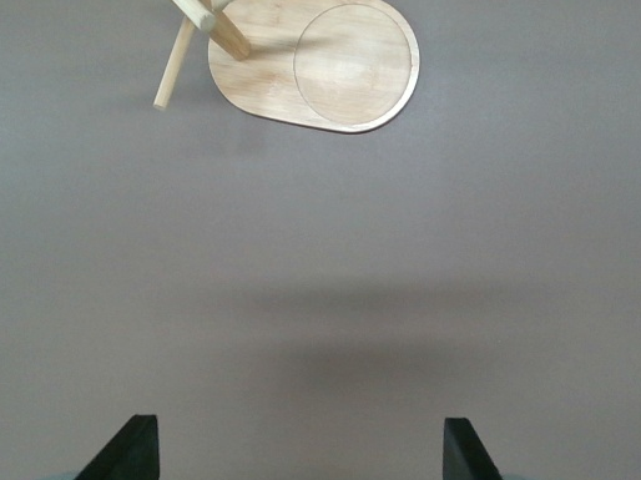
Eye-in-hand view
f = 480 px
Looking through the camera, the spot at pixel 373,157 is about 50.6 centimetres away.
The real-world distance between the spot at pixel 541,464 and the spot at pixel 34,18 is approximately 74.0 centimetres.
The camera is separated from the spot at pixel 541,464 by 52.0 centimetres.
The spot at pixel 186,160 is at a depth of 52.9 centimetres.
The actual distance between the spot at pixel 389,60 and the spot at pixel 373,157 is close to 9.8 centimetres.
